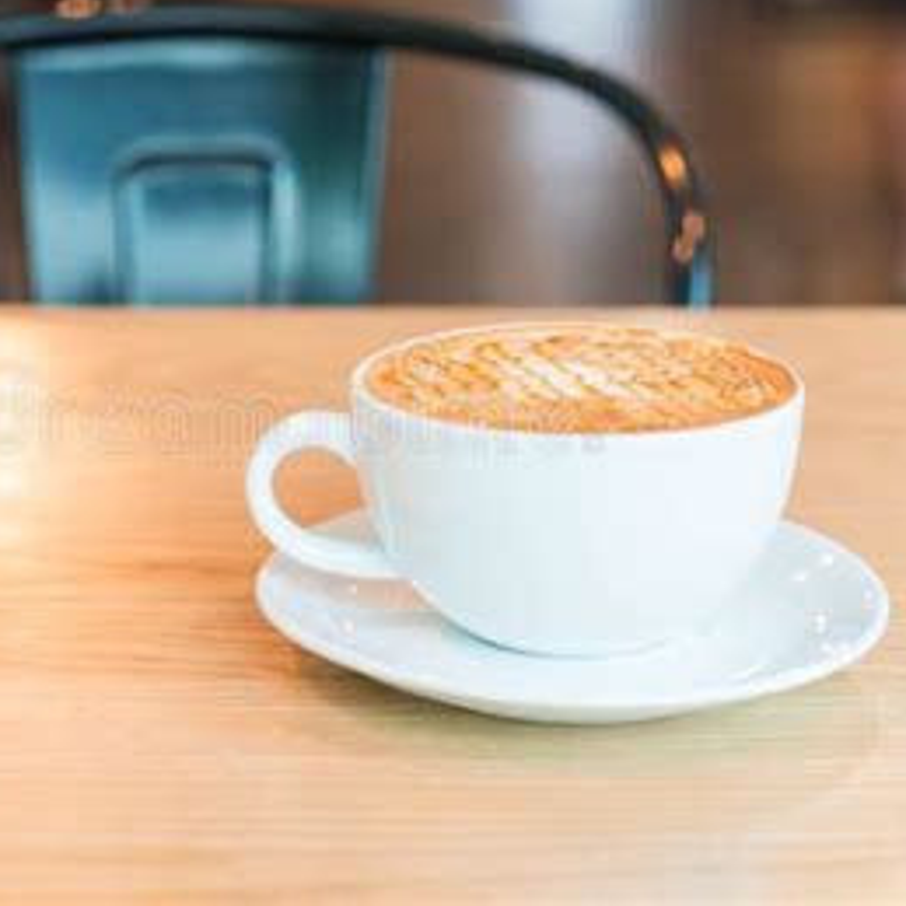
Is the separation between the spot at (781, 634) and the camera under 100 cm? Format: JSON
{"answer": true}
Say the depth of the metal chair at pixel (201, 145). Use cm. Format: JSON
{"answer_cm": 158.6}
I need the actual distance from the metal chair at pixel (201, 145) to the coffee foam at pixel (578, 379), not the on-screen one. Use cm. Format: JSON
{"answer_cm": 76.8}
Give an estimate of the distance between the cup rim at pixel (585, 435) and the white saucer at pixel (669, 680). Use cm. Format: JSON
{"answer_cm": 6.4}
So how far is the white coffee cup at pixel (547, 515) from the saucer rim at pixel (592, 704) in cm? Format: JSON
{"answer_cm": 4.6}
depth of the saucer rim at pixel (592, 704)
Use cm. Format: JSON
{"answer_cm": 79.5}
